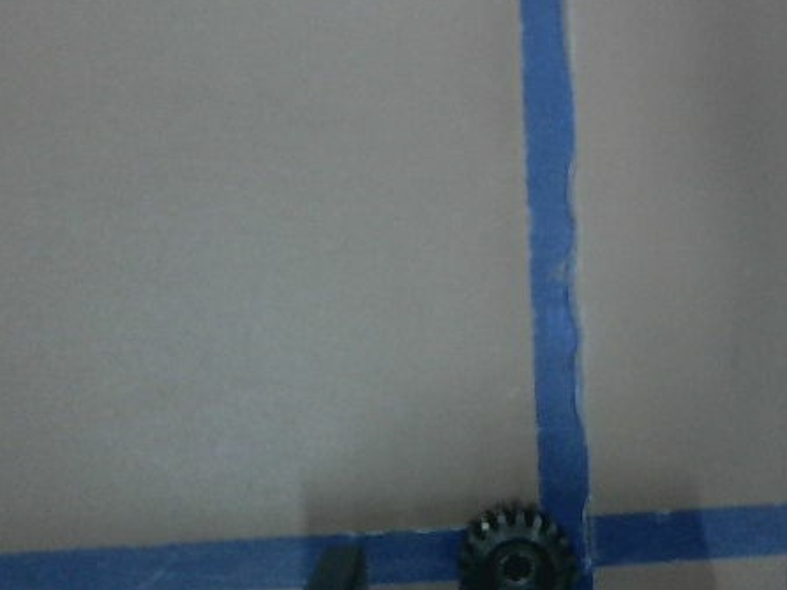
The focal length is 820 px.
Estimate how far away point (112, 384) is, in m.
0.16
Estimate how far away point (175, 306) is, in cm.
15.8
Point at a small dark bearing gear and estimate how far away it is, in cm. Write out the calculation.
Pixel: (516, 555)
Edge pixels: (459, 576), (574, 560)
Size in the image = √((574 - 459)² + (576 - 560)²) = 116 px
Physical size ≈ 2.2 cm
Depth = focal length · physical size / size in the image = 820 · 2.2 / 116 = 15.6 cm
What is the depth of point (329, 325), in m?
0.16
